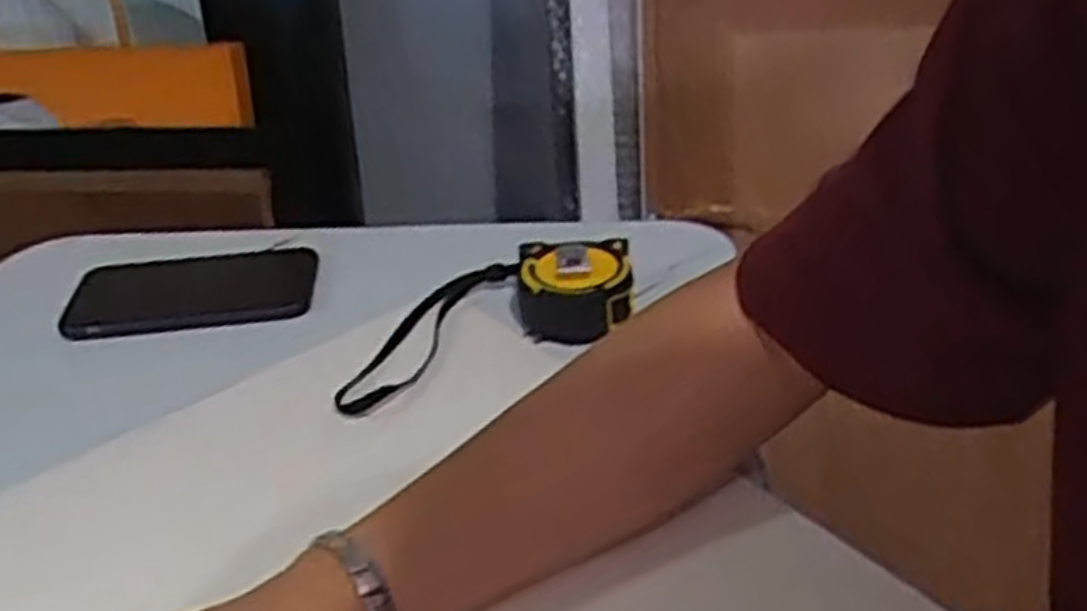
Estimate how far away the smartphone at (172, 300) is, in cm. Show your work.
Edges: (65, 306), (315, 280)
Physical size across the line of sight ≈ 15.8 cm
Size in the image = √((315 - 65)² + (306 - 280)²) = 251 px
Focal length ≈ 1090 px
Depth = focal length · physical size / size in the image = 1090 · 15.8 / 251 = 68.6 cm
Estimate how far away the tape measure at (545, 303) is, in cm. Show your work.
Edges: (333, 396), (632, 301)
Physical size across the line of sight ≈ 17.8 cm
Size in the image = √((632 - 333)² + (396 - 301)²) = 314 px
Depth = focal length · physical size / size in the image = 1090 · 17.8 / 314 = 61.8 cm
